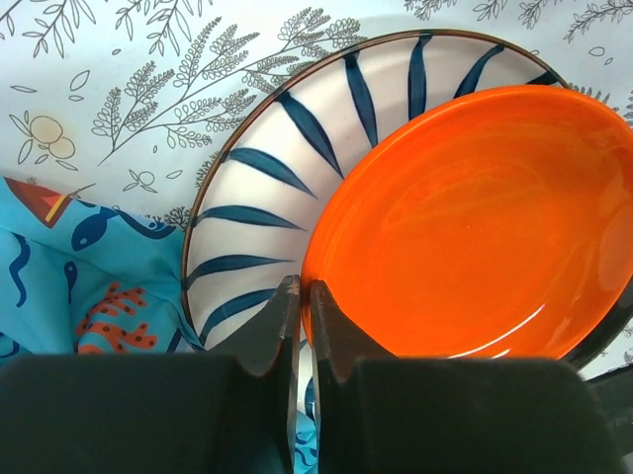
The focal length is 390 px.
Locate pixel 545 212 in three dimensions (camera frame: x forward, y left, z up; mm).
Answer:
(167, -103, 12)

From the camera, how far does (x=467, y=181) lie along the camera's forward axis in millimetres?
154

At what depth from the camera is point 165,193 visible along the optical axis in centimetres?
15.7

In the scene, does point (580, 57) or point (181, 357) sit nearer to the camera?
point (181, 357)

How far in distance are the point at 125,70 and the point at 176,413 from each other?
0.14m

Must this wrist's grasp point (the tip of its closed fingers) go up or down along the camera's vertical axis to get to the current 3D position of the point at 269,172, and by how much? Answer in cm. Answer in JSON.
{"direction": "up", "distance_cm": 4.5}

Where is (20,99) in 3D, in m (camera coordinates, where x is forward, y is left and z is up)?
(0.132, 0.099, 0.049)

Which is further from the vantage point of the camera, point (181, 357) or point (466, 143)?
point (466, 143)

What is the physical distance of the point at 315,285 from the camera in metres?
0.13

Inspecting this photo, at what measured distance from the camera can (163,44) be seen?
0.14 m

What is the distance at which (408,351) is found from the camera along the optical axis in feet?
0.61

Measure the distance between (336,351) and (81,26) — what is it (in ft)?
0.44

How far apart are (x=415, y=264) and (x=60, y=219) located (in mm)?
136

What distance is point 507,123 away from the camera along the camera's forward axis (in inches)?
5.38

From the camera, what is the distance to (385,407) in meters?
0.04

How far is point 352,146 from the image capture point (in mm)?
159

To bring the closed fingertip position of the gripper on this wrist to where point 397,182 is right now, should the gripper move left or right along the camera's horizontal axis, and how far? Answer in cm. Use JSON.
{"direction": "right", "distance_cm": 3.4}

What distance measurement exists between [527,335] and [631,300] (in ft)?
0.16

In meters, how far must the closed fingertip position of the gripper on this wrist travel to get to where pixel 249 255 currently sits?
0.03

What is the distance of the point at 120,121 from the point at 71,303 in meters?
0.07

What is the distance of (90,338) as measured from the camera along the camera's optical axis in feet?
0.42

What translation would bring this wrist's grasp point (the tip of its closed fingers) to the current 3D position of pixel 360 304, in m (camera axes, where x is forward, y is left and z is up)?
(0.018, -0.024, -0.010)

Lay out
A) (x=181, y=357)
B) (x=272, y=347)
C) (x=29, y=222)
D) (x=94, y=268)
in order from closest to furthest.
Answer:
(x=181, y=357), (x=272, y=347), (x=29, y=222), (x=94, y=268)

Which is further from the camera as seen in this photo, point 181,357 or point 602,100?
point 602,100

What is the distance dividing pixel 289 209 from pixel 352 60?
62 mm

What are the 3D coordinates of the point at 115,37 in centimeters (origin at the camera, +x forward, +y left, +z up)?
(13.1, 6.6, 6.9)

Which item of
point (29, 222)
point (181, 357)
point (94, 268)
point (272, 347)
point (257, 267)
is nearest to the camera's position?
point (181, 357)
